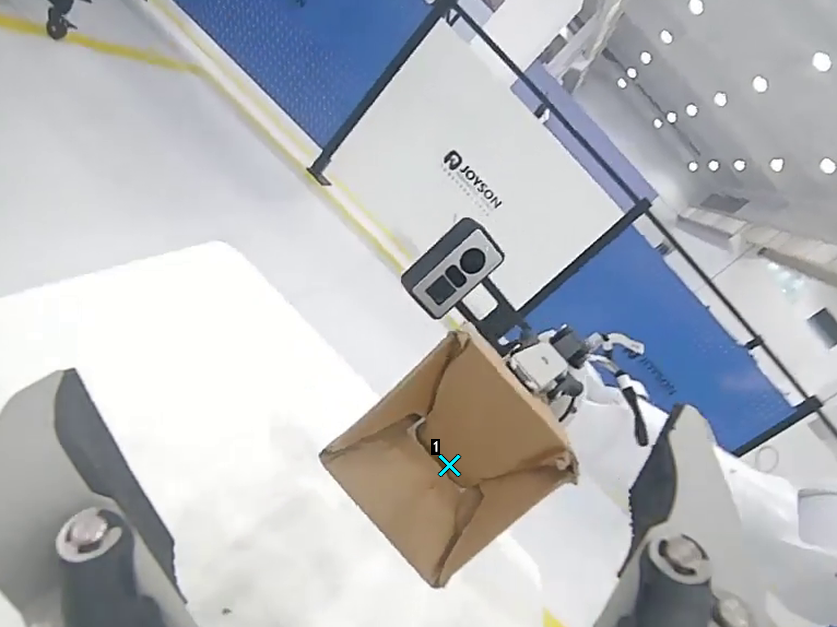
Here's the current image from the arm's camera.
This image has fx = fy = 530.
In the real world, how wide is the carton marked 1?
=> approx. 3.4 in
